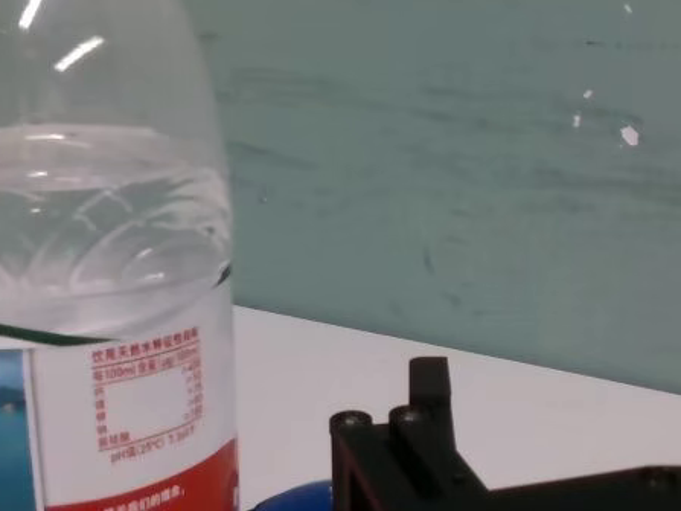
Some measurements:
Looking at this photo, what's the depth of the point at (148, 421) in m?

0.177 m

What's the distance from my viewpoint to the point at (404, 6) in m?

0.474 m

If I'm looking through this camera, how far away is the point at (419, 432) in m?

0.137 m

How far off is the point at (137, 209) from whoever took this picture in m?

0.170 m

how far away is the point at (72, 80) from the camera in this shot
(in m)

0.166 m

